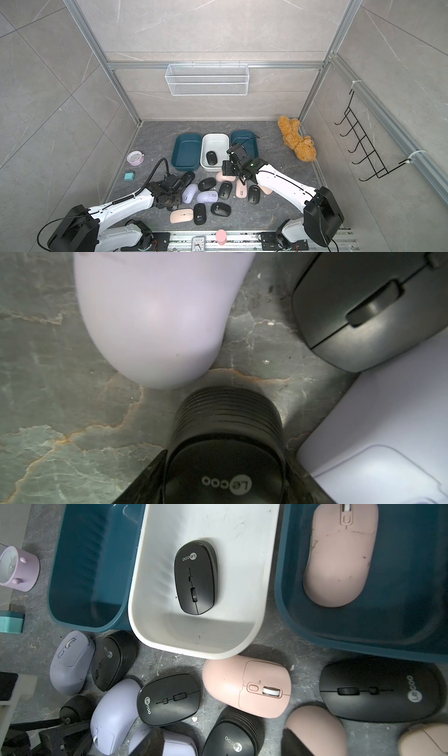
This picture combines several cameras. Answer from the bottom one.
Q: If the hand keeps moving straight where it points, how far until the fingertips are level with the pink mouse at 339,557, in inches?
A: 4.7 inches
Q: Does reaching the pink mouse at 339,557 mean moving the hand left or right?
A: Right
